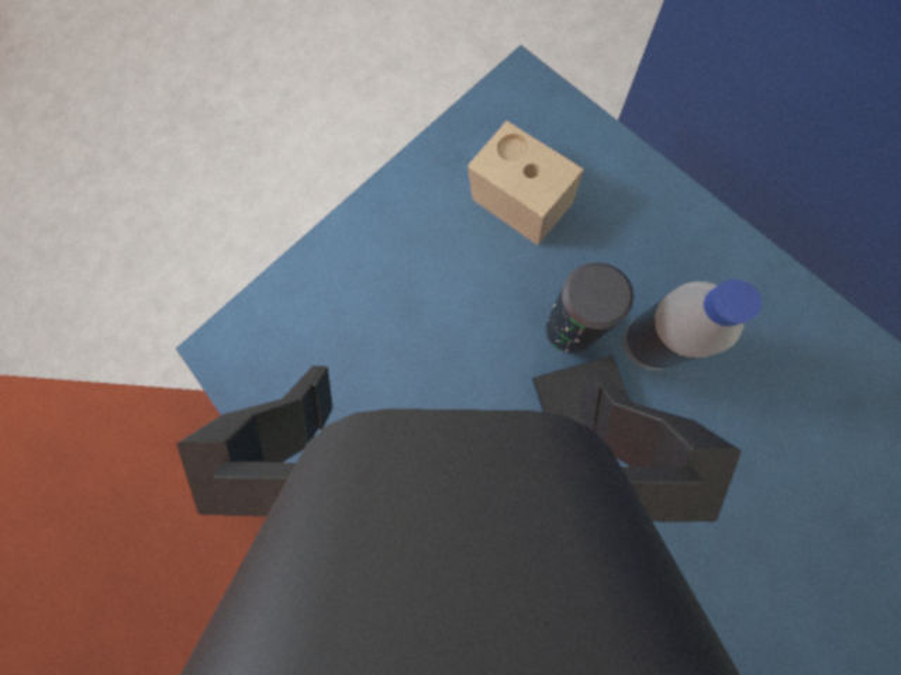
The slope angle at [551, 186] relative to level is 0°.
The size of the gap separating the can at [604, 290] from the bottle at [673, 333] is 28mm.
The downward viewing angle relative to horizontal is 77°.
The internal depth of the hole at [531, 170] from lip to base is 20mm.
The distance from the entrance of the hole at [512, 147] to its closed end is 8mm.
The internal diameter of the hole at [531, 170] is 17mm.
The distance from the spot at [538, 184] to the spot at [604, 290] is 154mm.
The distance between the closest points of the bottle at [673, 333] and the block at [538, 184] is 132mm.
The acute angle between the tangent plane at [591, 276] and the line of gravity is 90°.
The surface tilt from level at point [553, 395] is 0°.
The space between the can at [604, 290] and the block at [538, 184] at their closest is 78mm.
